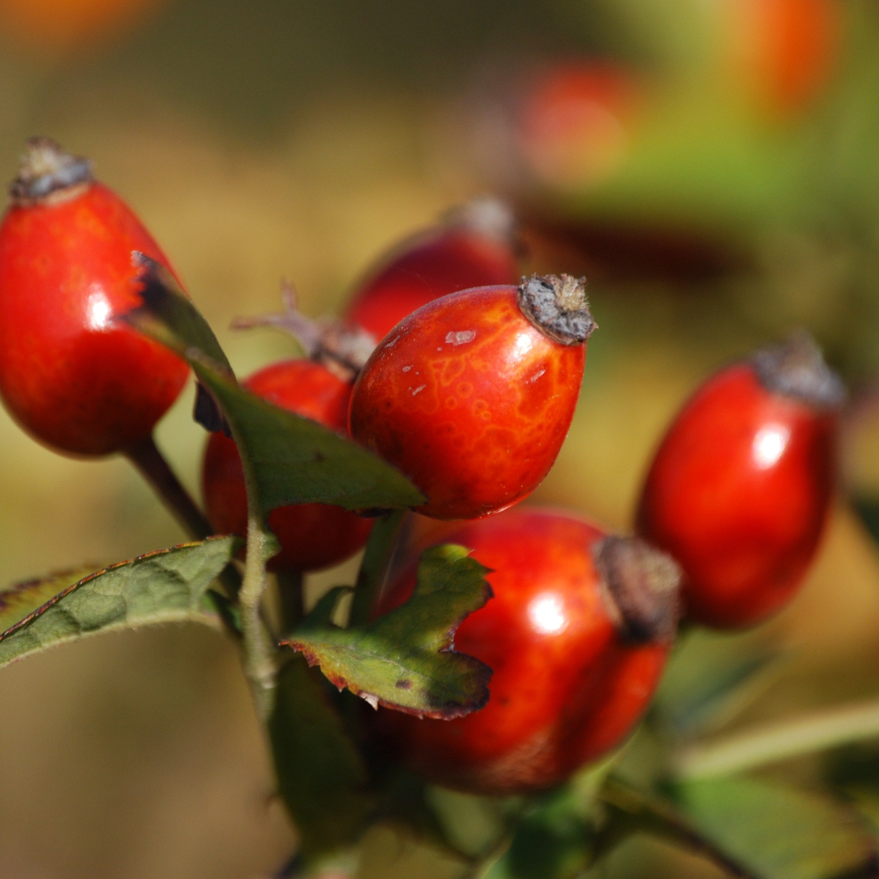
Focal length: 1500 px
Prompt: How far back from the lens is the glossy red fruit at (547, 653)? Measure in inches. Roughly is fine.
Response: It's roughly 3in from the lens.

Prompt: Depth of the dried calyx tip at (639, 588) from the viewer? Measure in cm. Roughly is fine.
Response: Close to 7cm.

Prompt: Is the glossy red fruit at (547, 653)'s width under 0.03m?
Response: yes

